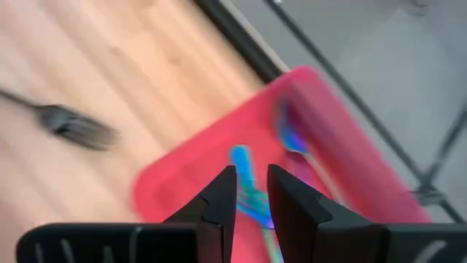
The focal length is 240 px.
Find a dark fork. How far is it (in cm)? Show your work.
Position in the image: (74, 126)
Edge pixels: (50, 131), (61, 105)
Size in the image = √((61 - 50)² + (131 - 105)²) = 28 px
Physical size ≈ 2.4 cm
Distance from the camera = focal length · physical size / size in the image = 240 · 2.4 / 28 = 20.6 cm
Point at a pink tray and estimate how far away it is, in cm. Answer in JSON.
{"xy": [176, 177], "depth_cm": 21.8}
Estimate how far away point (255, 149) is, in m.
0.248
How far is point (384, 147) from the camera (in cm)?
139.1
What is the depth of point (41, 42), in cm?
21.6
